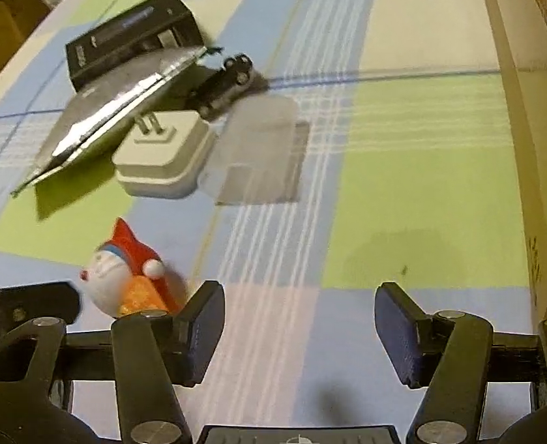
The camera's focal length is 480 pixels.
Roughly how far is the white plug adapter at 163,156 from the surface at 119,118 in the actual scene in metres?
~0.06 m
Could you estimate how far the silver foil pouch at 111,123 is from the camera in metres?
~0.35 m
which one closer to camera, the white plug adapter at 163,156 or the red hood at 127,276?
the red hood
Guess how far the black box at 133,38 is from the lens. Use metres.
~0.41 m
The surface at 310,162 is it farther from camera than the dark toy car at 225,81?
no
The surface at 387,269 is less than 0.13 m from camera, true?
no
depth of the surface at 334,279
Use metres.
~0.26 m
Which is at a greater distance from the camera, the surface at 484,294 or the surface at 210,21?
the surface at 210,21
